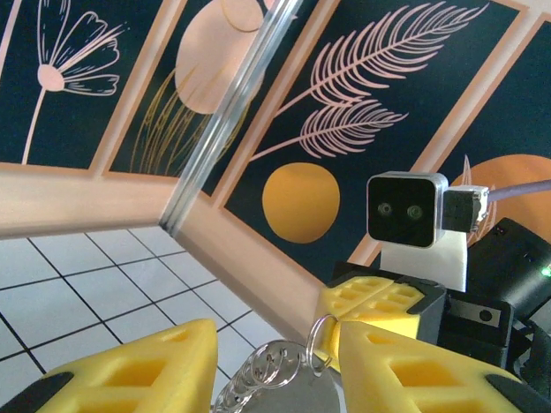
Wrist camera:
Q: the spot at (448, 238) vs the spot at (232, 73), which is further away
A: the spot at (232, 73)
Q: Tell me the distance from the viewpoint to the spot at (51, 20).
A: 433 mm
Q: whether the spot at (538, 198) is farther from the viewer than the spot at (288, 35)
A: no
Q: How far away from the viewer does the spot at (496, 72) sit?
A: 614 mm
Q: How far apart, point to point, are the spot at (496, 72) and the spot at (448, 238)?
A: 563 mm
